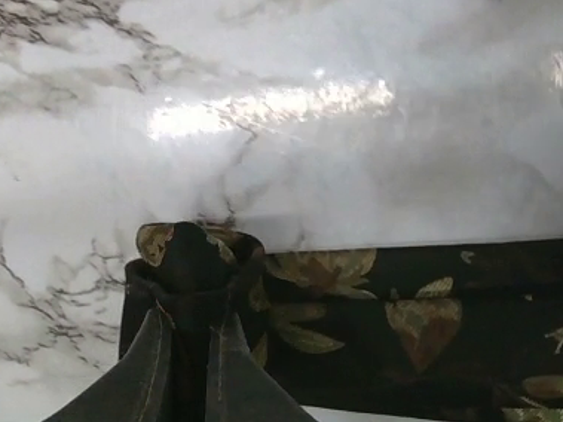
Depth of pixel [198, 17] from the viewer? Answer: about 18.7 centimetres
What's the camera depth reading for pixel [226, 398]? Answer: about 8.7 centimetres
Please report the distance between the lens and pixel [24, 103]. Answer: about 20.4 centimetres
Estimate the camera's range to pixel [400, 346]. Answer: about 17.8 centimetres
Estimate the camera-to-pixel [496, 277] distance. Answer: about 17.3 centimetres
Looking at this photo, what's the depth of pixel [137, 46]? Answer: about 19.3 centimetres
